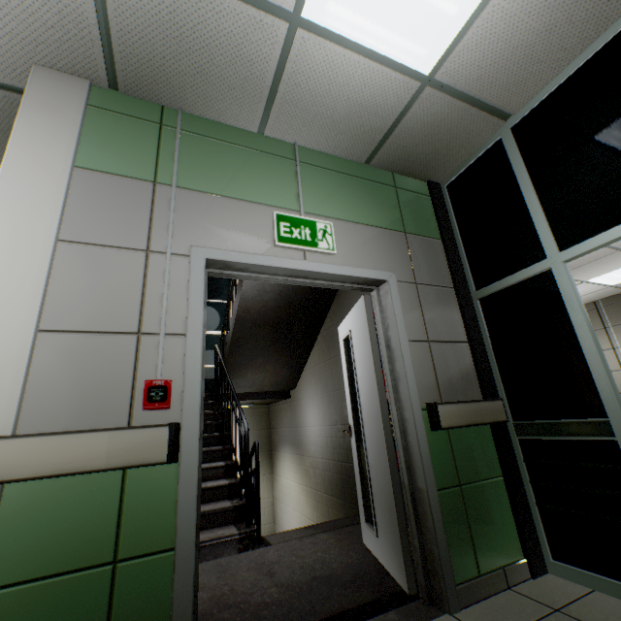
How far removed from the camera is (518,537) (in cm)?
215

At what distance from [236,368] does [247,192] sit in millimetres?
3821

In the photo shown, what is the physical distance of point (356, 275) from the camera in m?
2.35

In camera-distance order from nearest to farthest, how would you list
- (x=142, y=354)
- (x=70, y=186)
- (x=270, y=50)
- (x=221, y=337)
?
(x=142, y=354), (x=70, y=186), (x=270, y=50), (x=221, y=337)

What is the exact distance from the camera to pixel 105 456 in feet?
4.52

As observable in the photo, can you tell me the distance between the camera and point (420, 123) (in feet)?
8.27

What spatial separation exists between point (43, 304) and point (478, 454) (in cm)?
284

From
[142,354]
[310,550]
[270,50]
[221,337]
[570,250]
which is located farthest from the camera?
[221,337]

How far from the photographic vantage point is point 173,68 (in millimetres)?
1987

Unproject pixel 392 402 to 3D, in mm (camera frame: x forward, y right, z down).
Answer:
(2277, 601, 673)

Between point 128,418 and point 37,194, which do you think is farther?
point 37,194

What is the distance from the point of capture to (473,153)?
285 cm

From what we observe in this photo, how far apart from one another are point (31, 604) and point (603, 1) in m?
4.12

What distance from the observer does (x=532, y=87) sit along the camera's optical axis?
231 cm

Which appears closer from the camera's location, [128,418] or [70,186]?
[128,418]

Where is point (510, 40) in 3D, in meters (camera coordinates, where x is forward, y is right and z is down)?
(2.00, 1.29, -1.74)

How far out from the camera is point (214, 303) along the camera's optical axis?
847 cm

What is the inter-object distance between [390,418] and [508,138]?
2.46 meters

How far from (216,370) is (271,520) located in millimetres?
3956

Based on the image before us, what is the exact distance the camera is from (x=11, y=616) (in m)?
1.15

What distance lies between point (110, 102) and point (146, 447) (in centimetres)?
218

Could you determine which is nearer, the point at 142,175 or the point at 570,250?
the point at 142,175

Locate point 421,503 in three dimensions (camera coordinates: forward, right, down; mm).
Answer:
(2004, 717, 1243)
